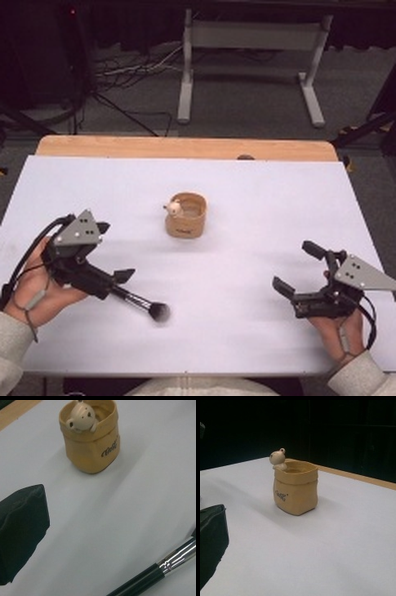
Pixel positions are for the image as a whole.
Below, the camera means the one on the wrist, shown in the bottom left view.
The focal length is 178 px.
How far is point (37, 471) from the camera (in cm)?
28.2
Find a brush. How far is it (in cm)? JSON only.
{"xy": [178, 557], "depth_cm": 18.5}
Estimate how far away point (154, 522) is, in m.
0.225
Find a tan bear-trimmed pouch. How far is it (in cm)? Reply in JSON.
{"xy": [90, 437], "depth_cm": 21.5}
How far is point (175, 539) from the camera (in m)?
0.212
